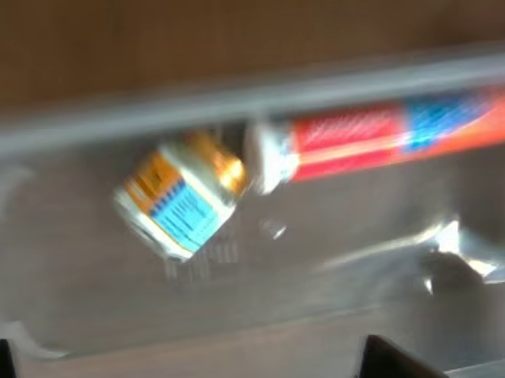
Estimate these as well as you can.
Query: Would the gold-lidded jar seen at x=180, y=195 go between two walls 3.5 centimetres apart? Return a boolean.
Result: false
